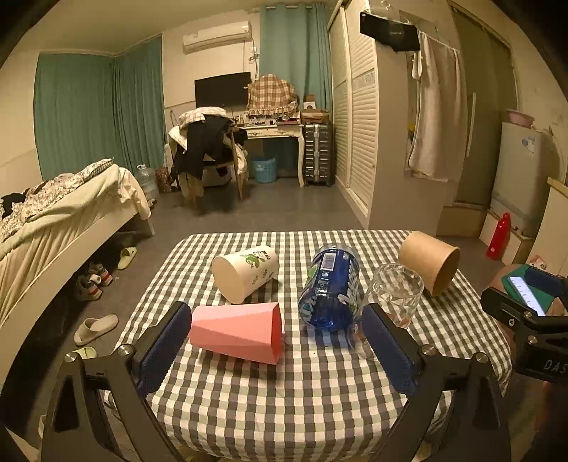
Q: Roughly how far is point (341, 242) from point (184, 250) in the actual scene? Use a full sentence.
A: The distance from point (341, 242) to point (184, 250) is 0.32 m.
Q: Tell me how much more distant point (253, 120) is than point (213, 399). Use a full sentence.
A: Compared with point (213, 399), point (253, 120) is farther from the lens by 2.04 m.
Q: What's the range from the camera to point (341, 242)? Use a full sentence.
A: Relative to the camera, point (341, 242) sits at a depth of 0.43 m.
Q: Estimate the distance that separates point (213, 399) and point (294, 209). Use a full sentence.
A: From point (213, 399) to point (294, 209) it is 1.81 m.
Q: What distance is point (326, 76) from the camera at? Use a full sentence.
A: Along the camera's viewing axis, point (326, 76) is 2.06 m out.
